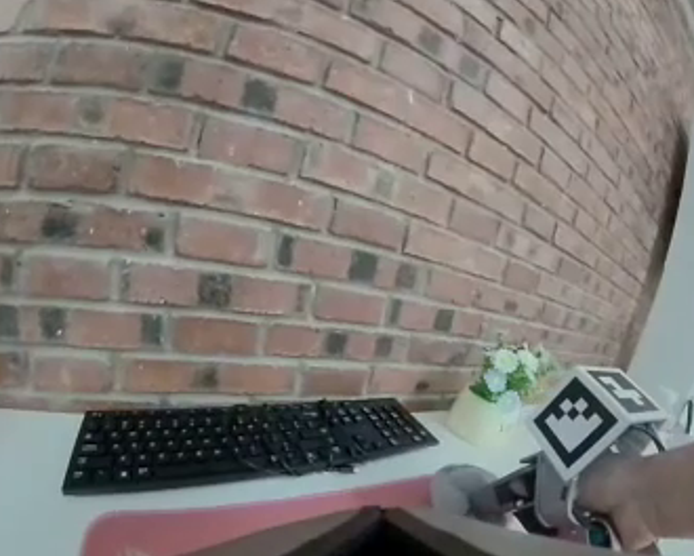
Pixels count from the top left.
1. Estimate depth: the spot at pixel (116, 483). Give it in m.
~0.217 m
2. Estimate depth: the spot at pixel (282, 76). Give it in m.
~0.372 m
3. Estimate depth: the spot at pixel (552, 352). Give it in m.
~0.721 m
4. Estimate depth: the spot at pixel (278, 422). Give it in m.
~0.367 m
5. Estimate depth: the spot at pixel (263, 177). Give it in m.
~0.387 m
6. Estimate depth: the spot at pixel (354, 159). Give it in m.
~0.427 m
